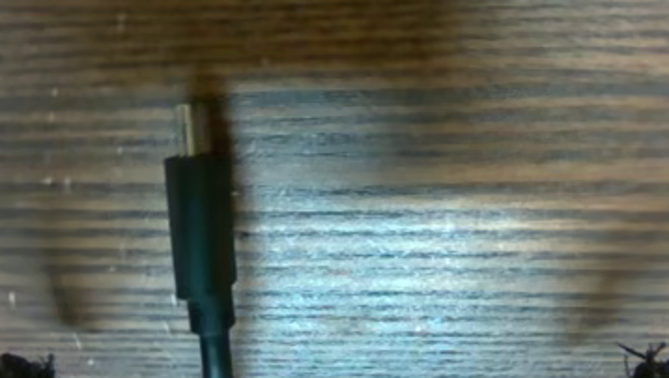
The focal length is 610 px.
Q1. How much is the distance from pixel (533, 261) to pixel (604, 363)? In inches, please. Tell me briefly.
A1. From pixel (533, 261) to pixel (604, 363) it is 1.1 inches.

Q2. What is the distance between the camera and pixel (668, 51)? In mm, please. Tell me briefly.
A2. The range from the camera to pixel (668, 51) is 84 millimeters.

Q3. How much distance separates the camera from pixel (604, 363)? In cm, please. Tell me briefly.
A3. The camera sees pixel (604, 363) at a depth of 11.1 centimeters.

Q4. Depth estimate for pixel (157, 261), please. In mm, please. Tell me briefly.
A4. Along the camera's viewing axis, pixel (157, 261) is 102 millimeters out.

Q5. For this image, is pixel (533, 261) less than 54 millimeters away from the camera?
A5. no

